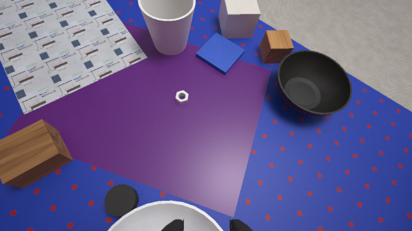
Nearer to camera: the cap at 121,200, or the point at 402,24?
cap at 121,200

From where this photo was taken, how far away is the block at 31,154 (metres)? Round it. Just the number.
0.28

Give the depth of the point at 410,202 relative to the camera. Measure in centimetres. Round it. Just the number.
34

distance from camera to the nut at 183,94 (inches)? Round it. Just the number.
15

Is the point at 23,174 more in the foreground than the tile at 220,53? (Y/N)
Y

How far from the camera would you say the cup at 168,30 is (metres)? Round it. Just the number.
0.34

